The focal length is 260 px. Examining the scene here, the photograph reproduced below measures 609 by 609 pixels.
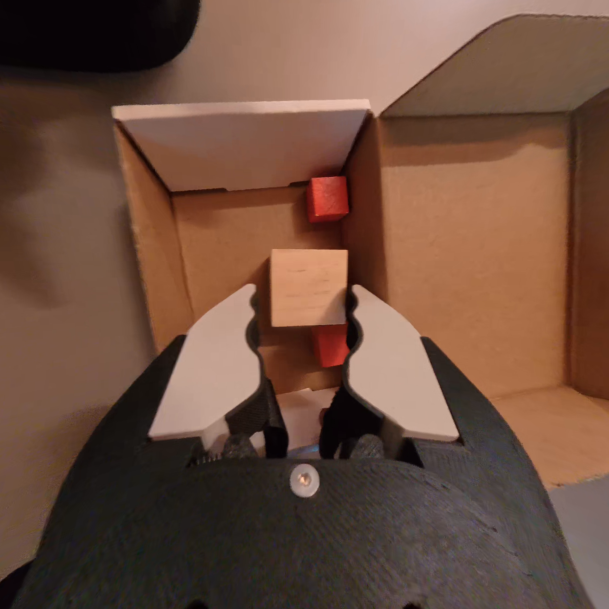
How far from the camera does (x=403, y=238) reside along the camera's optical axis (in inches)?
4.78

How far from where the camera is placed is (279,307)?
12.9 cm

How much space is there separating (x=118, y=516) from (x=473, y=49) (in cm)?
15.2

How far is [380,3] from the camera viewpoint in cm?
15.7

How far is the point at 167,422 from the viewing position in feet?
0.21

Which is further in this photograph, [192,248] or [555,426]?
[192,248]

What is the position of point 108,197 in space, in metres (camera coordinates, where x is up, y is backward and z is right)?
(0.061, -0.147, -0.112)

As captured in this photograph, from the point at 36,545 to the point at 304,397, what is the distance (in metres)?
0.19

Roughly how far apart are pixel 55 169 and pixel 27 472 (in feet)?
0.59

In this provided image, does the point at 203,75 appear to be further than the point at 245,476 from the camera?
Yes

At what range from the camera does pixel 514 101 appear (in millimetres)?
111

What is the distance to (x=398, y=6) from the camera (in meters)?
0.16

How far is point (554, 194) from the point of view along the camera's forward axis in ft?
0.42

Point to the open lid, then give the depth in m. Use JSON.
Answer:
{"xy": [461, 263], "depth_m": 0.127}

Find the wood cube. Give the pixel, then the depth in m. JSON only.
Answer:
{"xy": [308, 286], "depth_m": 0.130}

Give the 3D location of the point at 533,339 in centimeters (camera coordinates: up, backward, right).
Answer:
(-1.9, -13.7, 12.3)

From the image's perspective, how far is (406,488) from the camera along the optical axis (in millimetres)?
49

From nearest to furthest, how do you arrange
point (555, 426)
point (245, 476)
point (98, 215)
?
point (245, 476), point (555, 426), point (98, 215)

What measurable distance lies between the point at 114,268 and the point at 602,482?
43.3 centimetres
